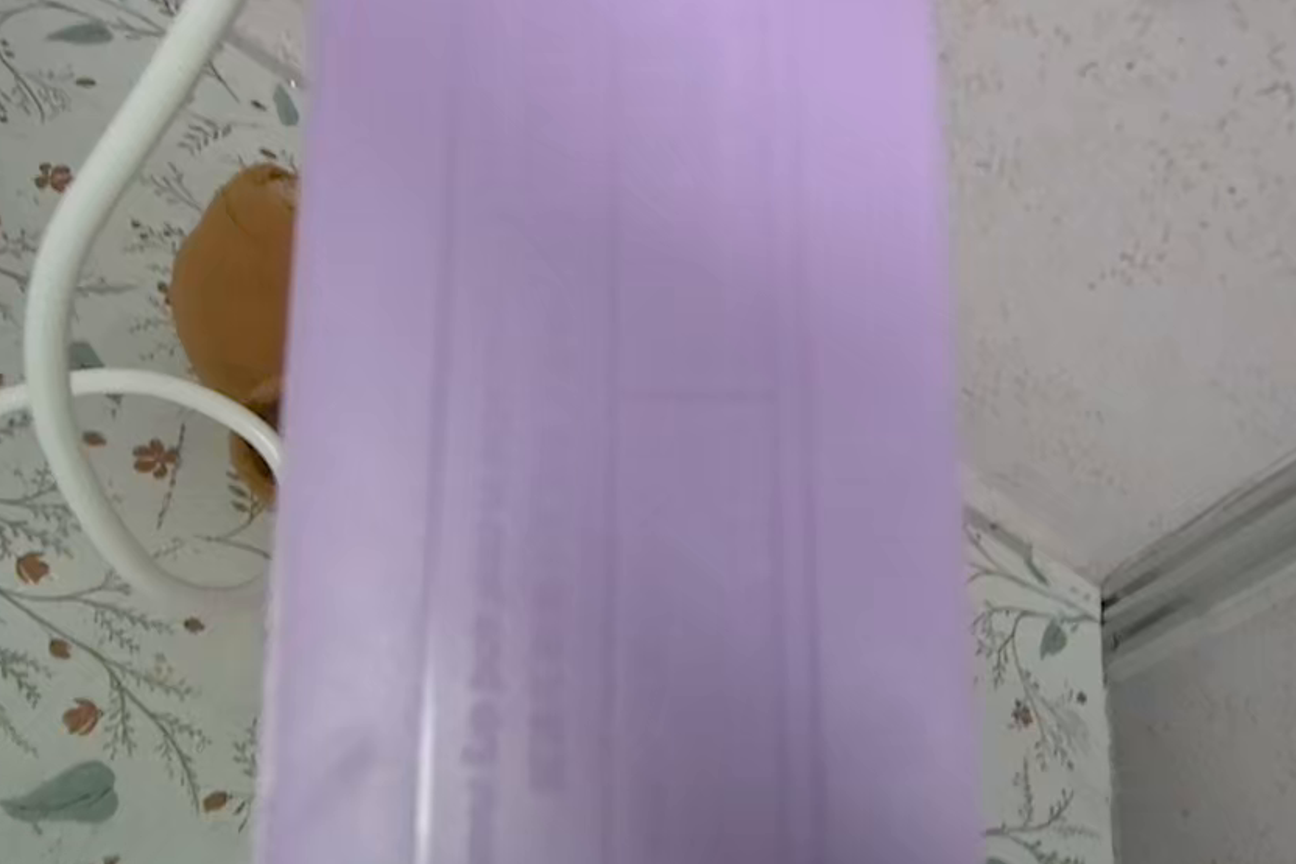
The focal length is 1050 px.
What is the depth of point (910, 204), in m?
0.09
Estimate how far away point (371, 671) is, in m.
0.08
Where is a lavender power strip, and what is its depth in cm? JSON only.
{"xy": [636, 299], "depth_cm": 8.5}
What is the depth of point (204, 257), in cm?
41.5
